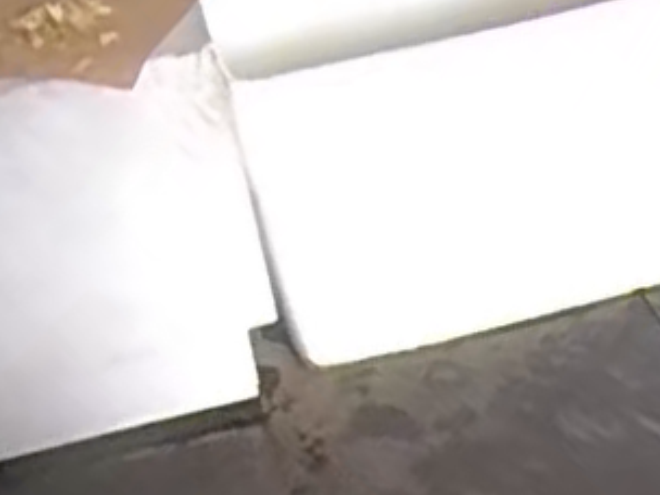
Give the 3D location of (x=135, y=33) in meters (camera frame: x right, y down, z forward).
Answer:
(-0.176, -0.195, 1.227)

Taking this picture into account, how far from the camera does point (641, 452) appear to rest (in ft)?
4.81

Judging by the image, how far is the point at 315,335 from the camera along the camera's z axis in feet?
5.45

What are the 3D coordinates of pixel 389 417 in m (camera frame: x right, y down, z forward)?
(0.072, 0.205, 1.595)

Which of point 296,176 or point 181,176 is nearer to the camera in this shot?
point 181,176

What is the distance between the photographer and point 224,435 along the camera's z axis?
63.38 inches

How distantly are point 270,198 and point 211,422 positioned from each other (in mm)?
286

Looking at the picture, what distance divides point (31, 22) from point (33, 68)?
79 millimetres

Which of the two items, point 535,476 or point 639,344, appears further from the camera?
point 639,344

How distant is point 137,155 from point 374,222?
1.597 feet

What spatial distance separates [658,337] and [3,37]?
876 millimetres

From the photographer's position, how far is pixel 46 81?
1.12m

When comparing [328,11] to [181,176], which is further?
[328,11]

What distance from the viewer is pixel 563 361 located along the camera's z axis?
1620 millimetres

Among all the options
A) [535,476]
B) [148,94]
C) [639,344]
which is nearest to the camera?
[148,94]

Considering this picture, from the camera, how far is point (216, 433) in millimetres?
1613

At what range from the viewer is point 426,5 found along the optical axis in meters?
1.75

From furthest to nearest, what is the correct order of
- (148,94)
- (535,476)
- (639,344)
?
(639,344)
(535,476)
(148,94)

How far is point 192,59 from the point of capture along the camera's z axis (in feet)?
3.76

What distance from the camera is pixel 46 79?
1.13 metres

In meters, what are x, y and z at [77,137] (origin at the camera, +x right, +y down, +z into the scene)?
(-0.218, -0.095, 1.167)

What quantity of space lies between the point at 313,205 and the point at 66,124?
48.8cm

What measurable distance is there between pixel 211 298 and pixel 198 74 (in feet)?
0.95
